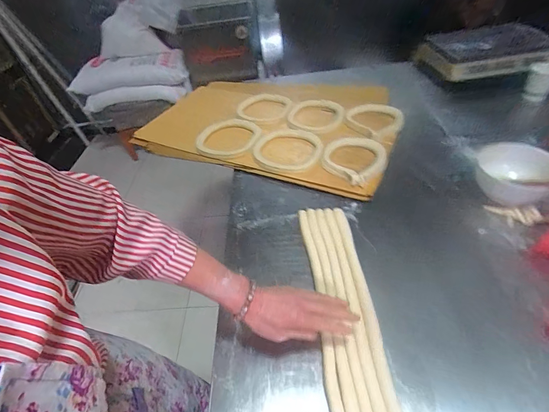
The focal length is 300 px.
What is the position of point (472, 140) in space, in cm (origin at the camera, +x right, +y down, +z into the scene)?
(55.0, -18.1, 85.9)

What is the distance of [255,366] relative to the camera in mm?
460

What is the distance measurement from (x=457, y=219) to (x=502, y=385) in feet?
1.047

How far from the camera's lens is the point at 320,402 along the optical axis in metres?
0.425

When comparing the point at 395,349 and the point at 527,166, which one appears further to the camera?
the point at 527,166

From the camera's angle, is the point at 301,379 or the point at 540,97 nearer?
the point at 301,379

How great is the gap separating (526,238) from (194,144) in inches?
33.01

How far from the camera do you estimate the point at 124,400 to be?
1.107 feet

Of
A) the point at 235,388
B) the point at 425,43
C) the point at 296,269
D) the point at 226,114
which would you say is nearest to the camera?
the point at 235,388

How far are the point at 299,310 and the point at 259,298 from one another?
58 millimetres

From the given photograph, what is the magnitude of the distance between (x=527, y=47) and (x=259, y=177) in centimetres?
88.0

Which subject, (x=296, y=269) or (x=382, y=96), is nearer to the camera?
(x=296, y=269)

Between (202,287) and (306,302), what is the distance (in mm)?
150

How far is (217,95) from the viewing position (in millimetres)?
1212

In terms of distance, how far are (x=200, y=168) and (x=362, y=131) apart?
481 mm

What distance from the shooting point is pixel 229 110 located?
3.709ft

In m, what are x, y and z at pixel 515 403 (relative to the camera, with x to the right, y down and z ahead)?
(0.330, 0.272, 0.416)

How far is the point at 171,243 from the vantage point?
0.369m

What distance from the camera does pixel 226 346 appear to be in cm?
48.1

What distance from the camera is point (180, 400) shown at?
1.494 feet

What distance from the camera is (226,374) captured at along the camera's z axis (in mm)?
454

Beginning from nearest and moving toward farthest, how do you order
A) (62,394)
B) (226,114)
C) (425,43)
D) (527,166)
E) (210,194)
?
(62,394) → (527,166) → (210,194) → (425,43) → (226,114)

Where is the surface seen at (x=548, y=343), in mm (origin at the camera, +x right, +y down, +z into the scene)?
(401, 202, 449)
